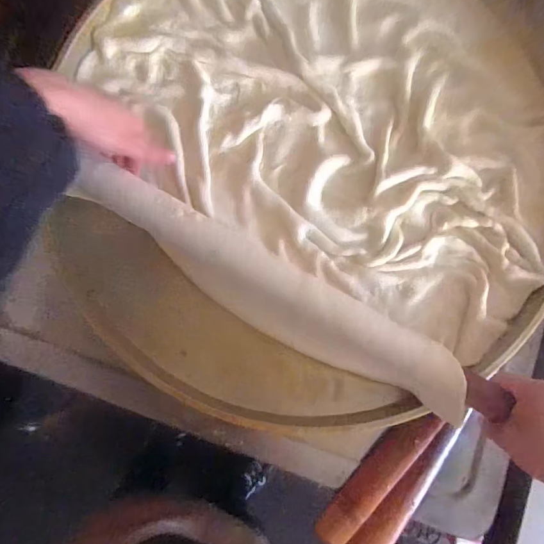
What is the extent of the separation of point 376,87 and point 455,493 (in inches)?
18.08

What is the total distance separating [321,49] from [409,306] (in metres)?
0.303

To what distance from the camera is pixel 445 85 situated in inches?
18.61

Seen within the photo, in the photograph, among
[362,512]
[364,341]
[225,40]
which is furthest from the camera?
[225,40]

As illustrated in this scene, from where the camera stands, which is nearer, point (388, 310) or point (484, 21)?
point (388, 310)

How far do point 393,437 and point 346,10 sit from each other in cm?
48.4

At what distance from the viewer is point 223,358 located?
412mm

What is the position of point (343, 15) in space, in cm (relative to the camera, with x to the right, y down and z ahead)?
(8.0, -29.0, 48.4)

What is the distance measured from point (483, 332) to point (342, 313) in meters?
0.175

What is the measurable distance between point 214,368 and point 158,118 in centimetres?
27.2

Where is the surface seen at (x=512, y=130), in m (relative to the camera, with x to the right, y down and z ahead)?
(0.265, -0.155, 0.467)

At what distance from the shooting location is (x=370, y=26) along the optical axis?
0.480 metres

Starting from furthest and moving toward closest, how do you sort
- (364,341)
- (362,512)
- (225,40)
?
(225,40) > (362,512) > (364,341)

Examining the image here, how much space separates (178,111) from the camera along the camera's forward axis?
0.448 meters

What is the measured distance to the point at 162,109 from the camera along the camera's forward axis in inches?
17.61

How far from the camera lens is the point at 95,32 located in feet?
1.492

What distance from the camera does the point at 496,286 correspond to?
1.413 ft

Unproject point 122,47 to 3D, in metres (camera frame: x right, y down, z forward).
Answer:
(-0.164, -0.243, 0.458)

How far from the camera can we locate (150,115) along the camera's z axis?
444 mm

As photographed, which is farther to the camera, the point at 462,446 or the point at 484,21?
the point at 484,21

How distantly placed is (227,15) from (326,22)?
11.2cm

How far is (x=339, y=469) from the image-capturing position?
0.442m

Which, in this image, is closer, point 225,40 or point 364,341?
point 364,341
